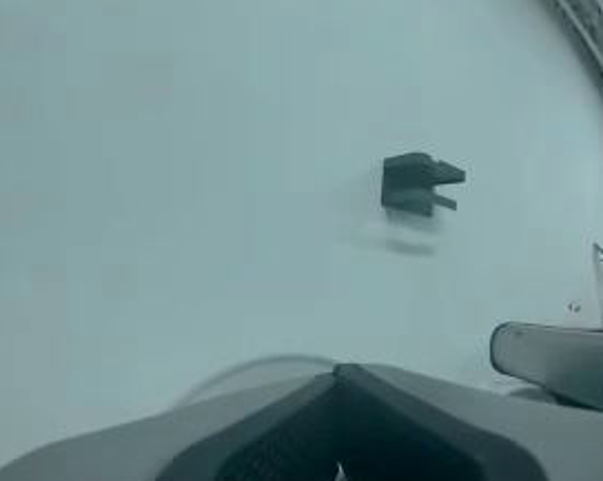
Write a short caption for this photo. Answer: Small dark pronged part on a pale surface
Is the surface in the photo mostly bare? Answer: Yes, mostly bare.
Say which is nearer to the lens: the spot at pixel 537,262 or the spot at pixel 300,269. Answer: the spot at pixel 300,269
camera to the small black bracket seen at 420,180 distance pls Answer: roughly 619 millimetres
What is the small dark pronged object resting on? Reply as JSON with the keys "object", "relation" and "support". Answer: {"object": "small dark pronged object", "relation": "on", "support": "pale surface"}
